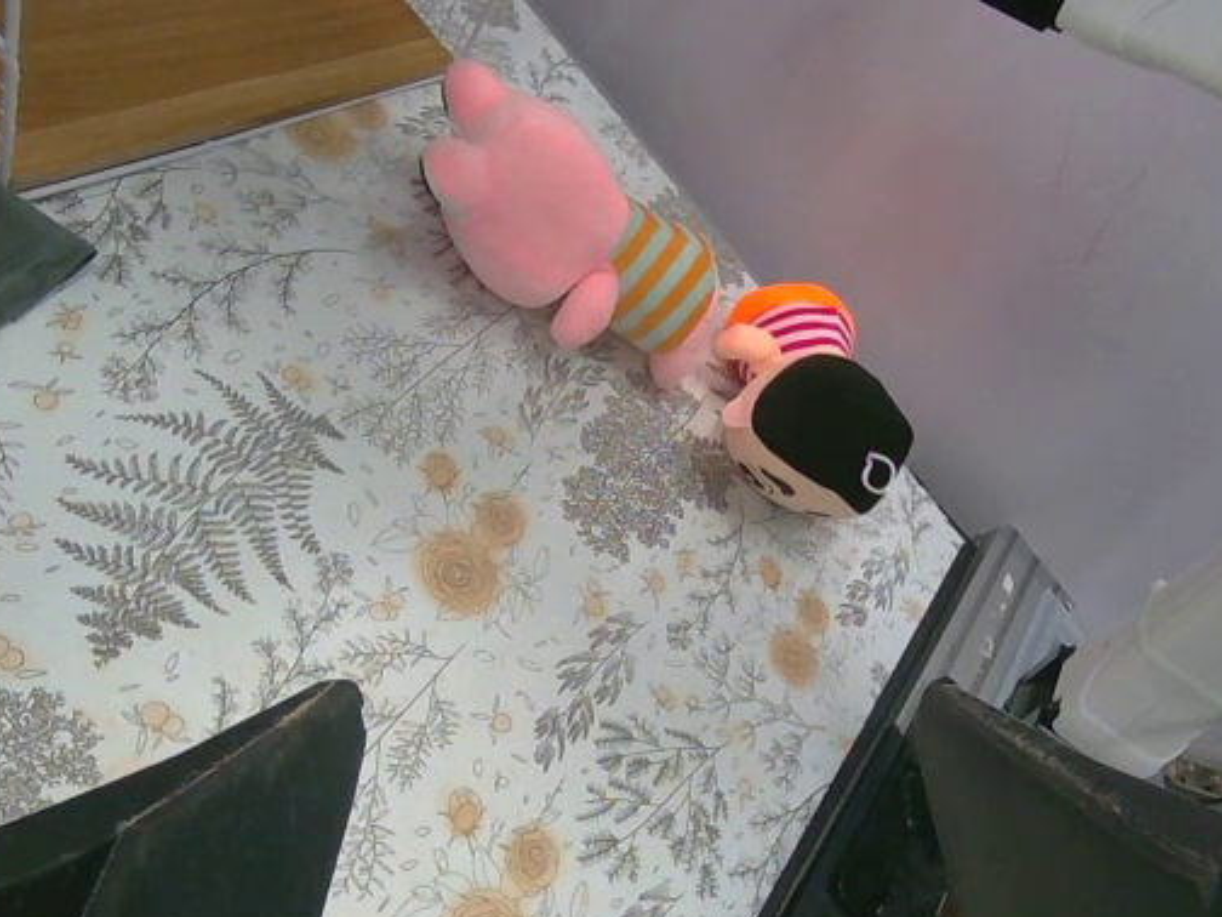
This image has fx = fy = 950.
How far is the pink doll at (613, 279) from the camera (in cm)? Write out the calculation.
Real span ≈ 18.8 cm
Edges: (454, 132), (702, 360)
Span in the image = √((702 - 454)² + (360 - 132)²) = 337 px
Distance = focal length × real span / span in the image = 950 × 18.8 / 337 = 53.0 cm
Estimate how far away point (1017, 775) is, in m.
0.11
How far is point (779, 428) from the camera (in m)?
0.56
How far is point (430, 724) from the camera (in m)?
0.43
